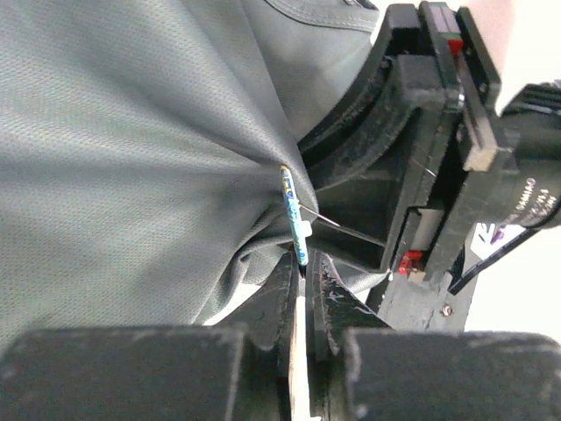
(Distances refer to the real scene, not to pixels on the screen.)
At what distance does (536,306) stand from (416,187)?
420 mm

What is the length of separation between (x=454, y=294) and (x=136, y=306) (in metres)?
0.253

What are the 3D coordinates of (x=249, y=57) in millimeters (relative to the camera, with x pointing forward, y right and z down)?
(160, -13, -64)

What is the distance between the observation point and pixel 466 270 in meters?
0.322

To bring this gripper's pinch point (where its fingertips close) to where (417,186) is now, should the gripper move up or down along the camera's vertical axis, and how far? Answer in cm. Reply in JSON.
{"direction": "up", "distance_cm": 2.9}

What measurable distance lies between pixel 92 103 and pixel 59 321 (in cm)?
8.2

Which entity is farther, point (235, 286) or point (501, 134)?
point (235, 286)

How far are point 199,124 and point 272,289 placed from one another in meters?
0.079

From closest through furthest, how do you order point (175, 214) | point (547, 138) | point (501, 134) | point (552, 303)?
point (501, 134)
point (547, 138)
point (175, 214)
point (552, 303)

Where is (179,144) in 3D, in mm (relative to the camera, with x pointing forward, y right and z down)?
(157, -41, -27)

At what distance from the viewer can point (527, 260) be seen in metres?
0.416

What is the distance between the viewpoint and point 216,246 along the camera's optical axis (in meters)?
0.177

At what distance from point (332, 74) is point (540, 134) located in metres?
0.130

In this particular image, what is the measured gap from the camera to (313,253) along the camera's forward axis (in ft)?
0.445

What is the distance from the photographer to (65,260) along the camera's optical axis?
0.150 meters

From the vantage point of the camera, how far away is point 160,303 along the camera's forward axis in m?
0.167

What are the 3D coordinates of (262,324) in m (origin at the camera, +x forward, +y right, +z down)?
(0.078, -0.004, 0.023)

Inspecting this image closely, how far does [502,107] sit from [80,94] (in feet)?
0.466

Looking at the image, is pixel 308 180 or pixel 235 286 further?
pixel 235 286

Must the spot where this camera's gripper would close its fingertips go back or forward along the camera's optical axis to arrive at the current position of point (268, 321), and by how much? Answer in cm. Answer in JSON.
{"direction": "back", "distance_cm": 7.0}

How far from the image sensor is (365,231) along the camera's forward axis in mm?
161

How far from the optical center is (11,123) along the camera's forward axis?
0.134 meters

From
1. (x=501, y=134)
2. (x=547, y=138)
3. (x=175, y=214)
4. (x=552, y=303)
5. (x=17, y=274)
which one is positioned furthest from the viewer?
(x=552, y=303)

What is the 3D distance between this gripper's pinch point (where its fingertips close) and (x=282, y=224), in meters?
0.038

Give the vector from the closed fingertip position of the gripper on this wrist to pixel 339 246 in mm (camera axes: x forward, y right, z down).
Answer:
(29, 17, -3)

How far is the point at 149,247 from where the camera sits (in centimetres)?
16.7

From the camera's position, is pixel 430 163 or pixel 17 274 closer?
pixel 430 163
